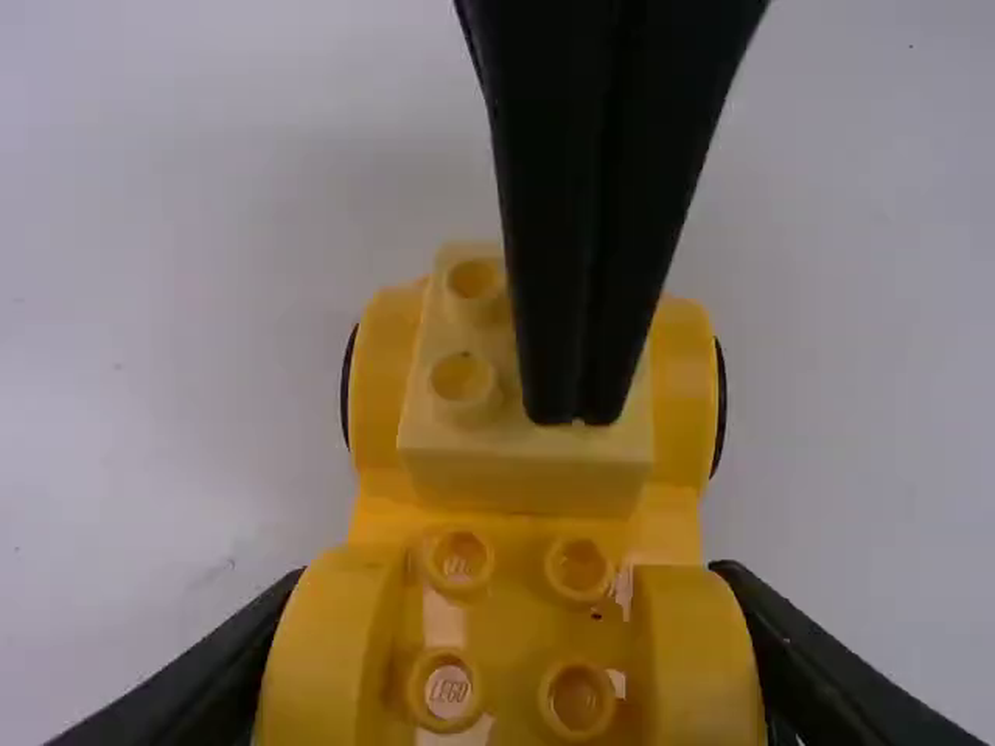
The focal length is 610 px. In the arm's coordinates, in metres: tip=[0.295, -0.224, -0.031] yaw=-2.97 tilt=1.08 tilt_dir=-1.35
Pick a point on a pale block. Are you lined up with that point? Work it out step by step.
Pale block: pixel (523, 474)
Going straight down, the gripper lands at: (513, 599)
Error right in the picture ≈ 0.004 m
Error up in the picture ≈ 0.010 m
Picture right, in the arm's axes = (cos(yaw), sin(yaw)) = (cos(-2.97), sin(-2.97)) = (-0.985, -0.171)
Picture up, in the arm's axes = (-sin(yaw), cos(yaw)) = (0.171, -0.985)
Move = error right × picture right + error up × picture up = 0.004 × (-0.985, -0.171) + 0.010 × (0.171, -0.985) = (-0.002, -0.011) m
New position = tip + move = (0.295, -0.224) + (-0.002, -0.011) = (0.293, -0.235) m
Length of the move = √((-0.002)² + (-0.011)²) = 0.011 m
Lined up (within 0.02 m)? 0.011 < 0.02, so yes
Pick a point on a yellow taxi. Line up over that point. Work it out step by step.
Yellow taxi: pixel (336, 651)
Going straight down, the gripper lands at: (513, 599)
Error right in the picture ≈ -0.018 m
Error up in the picture ≈ -0.012 m
Picture right, in the arm's axes = (cos(yaw), sin(yaw)) = (cos(-2.97), sin(-2.97)) = (-0.985, -0.171)
Picture up, in the arm's axes = (-sin(yaw), cos(yaw)) = (0.171, -0.985)
Move = error right × picture right + error up × picture up = -0.018 × (-0.985, -0.171) + (-0.012) × (0.171, -0.985) = (0.016, 0.015) m
New position = tip + move = (0.295, -0.224) + (0.016, 0.015) = (0.311, -0.209) m
Length of the move = √(0.016² + 0.015²) = 0.022 m
Lined up already (within 0.02 m)? 0.022 ≥ 0.02, so no
